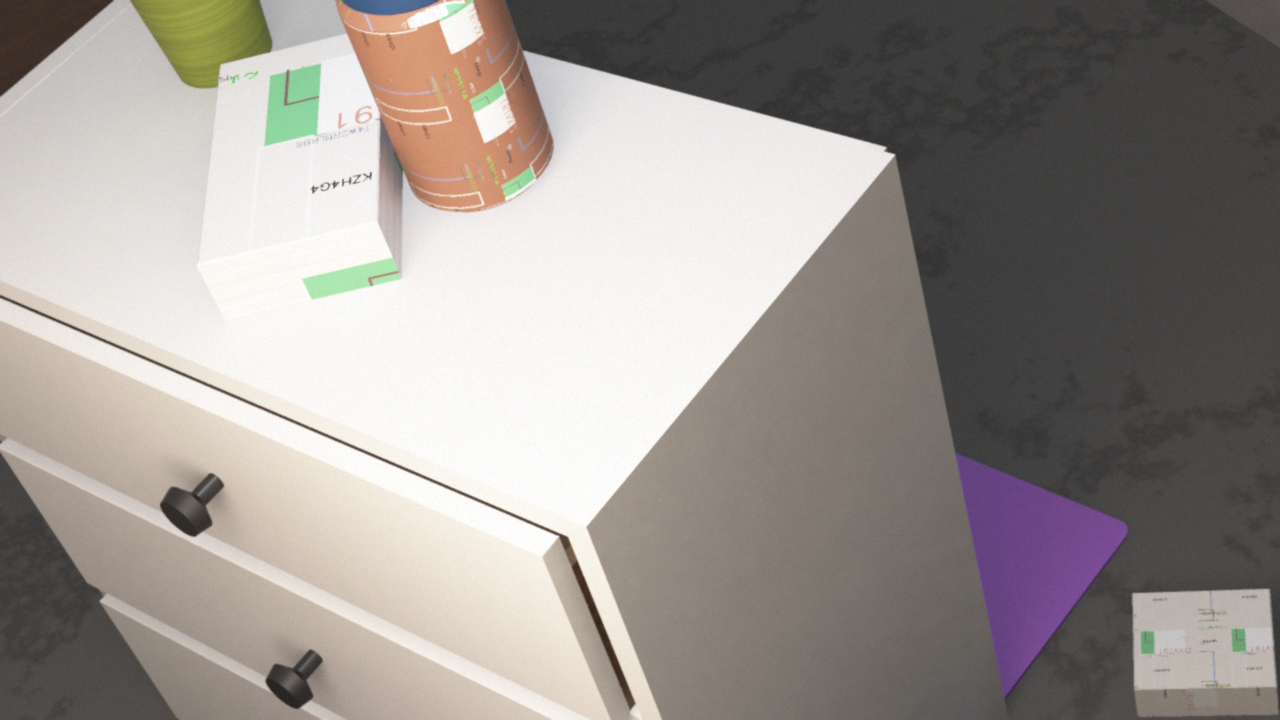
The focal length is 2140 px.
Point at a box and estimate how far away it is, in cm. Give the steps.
Position in the image: (298, 182)
Opposite edges: (205, 195), (395, 151)
Apparent size = sqrt((395 - 205)^2 + (195 - 151)^2) = 195 px
True size ≈ 9.3 cm
Distance from the camera = focal length * true size / apparent size = 2140 * 9.3 / 195 = 102.1 cm
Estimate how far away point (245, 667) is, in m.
1.277
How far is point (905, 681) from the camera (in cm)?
116.2
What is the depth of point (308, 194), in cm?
101.0
